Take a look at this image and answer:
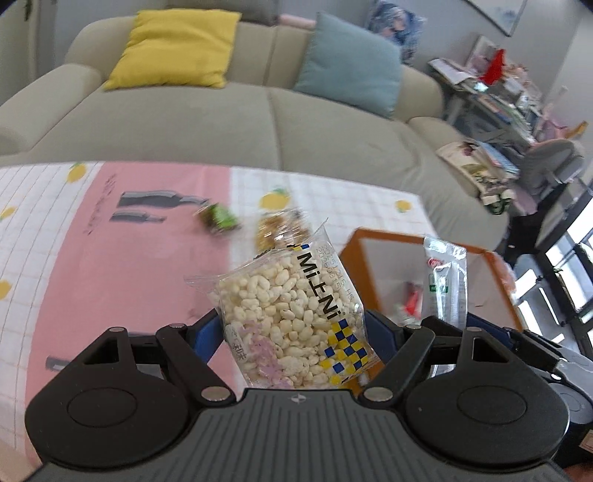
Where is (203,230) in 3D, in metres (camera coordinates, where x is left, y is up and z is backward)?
(0.156, 0.028, -0.438)

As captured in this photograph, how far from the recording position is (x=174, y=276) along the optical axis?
0.371m

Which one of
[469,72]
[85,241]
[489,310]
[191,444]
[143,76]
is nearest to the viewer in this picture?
[191,444]

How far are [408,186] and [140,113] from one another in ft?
2.679

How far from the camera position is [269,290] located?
0.134 m

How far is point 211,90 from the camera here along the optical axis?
79.3cm

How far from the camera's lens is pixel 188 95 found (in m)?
0.732

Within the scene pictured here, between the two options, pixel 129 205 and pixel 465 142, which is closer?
pixel 129 205

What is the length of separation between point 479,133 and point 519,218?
1.882 ft

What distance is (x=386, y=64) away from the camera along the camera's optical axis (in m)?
0.990

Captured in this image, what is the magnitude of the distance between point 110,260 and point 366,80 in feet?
3.724

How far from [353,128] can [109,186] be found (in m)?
0.762

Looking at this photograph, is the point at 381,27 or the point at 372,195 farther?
the point at 381,27

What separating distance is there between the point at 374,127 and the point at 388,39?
63.4cm

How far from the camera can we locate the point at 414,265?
44.8cm

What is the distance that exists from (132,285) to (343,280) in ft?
1.067

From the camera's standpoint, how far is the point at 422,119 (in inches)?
49.03

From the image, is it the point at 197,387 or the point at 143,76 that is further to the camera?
the point at 143,76

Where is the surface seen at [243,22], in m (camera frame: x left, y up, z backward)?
(0.234, 0.976, -0.880)

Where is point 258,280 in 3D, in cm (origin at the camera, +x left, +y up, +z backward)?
(1.9, -1.6, -13.5)

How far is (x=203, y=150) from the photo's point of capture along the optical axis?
593mm

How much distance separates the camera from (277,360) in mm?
122

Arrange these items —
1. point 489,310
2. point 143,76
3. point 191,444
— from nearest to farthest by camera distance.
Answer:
point 191,444 → point 489,310 → point 143,76
